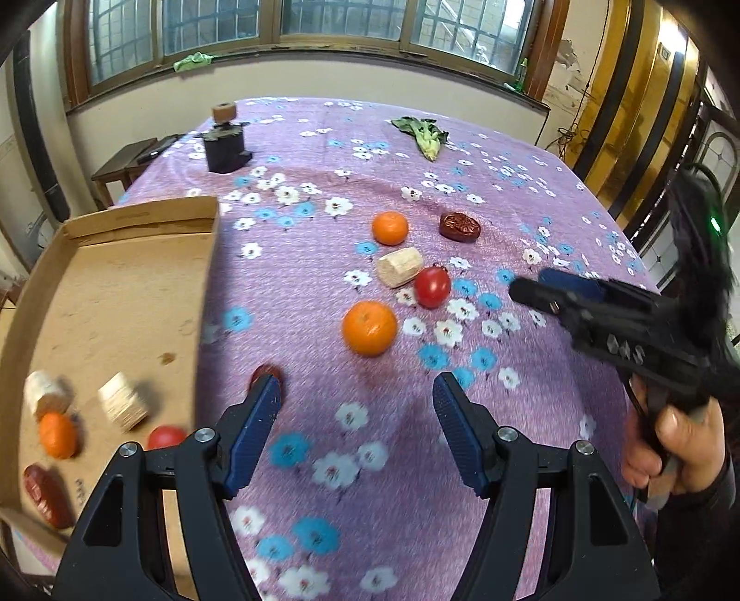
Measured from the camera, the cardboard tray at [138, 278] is 197 mm away.
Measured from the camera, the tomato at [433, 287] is 208 mm away.
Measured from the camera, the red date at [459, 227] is 263 mm away.
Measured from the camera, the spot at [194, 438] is 69 mm away.
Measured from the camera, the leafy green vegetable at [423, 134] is 416 mm away.
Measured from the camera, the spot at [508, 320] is 224 mm away.
